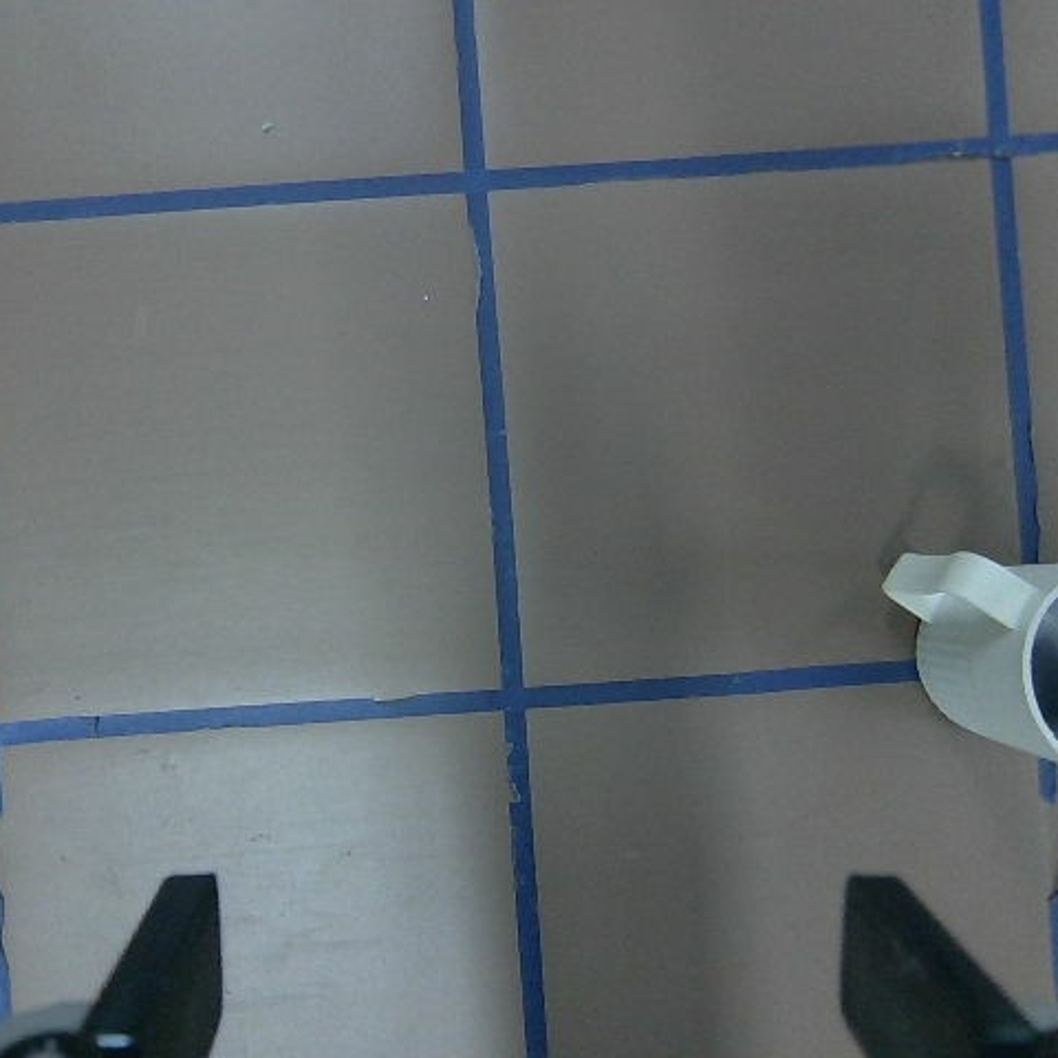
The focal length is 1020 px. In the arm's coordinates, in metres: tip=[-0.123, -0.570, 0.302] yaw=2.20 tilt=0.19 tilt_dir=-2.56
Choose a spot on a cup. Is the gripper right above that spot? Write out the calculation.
Cup: pixel (1028, 649)
Going straight down, the gripper lands at: (474, 711)
Error right in the image ~ 0.199 m
Error up in the image ~ 0.027 m
Image right, in the arm's axes = (cos(yaw), sin(yaw)) = (cos(2.20), sin(2.20)) = (-0.589, 0.808)
Image up, in the arm's axes = (-sin(yaw), cos(yaw)) = (-0.808, -0.589)
Move = error right * image right + error up * image up = 0.199 * (-0.589, 0.808) + 0.027 * (-0.808, -0.589) = (-0.139, 0.145) m
New position = tip + move = (-0.123, -0.570) + (-0.139, 0.145) = (-0.262, -0.425) m
Distance to move = sqrt((-0.139)**2 + 0.145**2) = 0.201 m
Lined up (within 0.02 m)? 0.201 >= 0.02, so no
